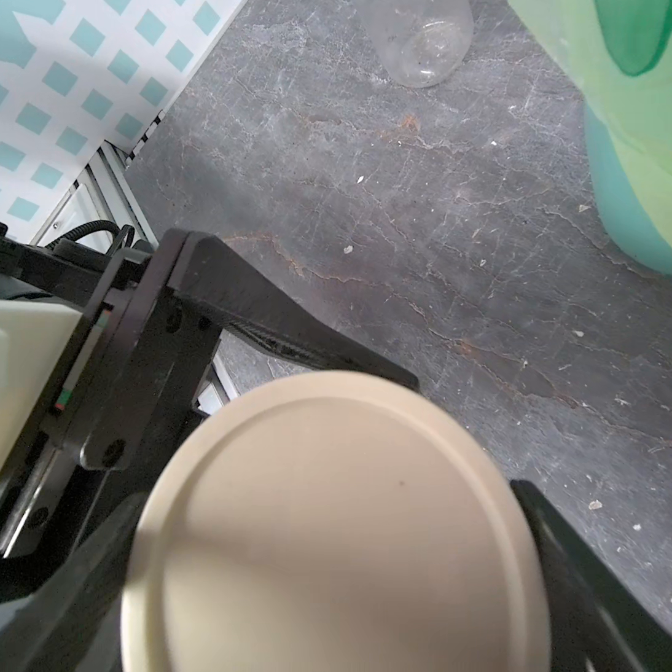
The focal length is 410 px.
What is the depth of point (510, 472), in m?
0.250
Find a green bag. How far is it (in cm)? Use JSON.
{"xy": [643, 23], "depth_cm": 9.2}
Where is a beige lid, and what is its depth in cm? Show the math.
Position in the image: (336, 545)
Opposite edges: (139, 522), (525, 522)
Apparent span = 525 − 139 = 386 px
Actual span ≈ 7.6 cm
Depth = focal length × actual span ÷ apparent span = 410 × 7.6 ÷ 386 = 8.1 cm
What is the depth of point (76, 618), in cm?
6.8
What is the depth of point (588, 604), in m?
0.066
